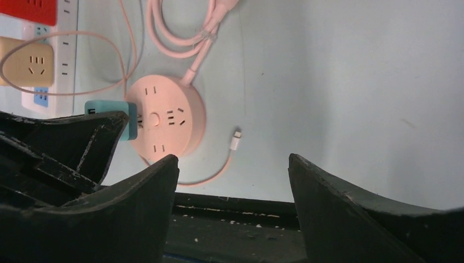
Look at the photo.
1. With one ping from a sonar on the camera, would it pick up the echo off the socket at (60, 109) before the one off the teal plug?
no
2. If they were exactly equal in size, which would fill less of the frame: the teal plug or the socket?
the socket
